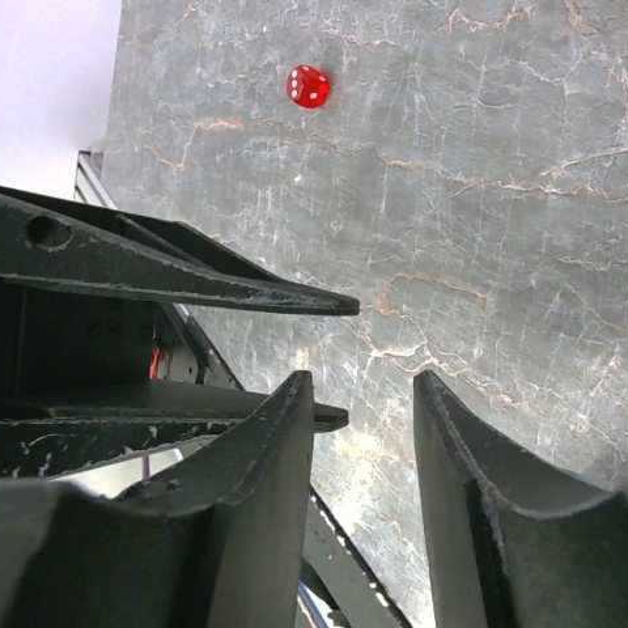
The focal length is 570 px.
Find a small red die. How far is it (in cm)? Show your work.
Location: (308, 81)
Edges: (287, 87), (329, 87)
Span in the image = 329 - 287 = 42 px
Real span ≈ 2.3 cm
Distance = focal length * real span / span in the image = 570 * 2.3 / 42 = 31.2 cm
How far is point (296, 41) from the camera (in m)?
0.341
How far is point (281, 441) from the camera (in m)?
0.094
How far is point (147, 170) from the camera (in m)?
0.535
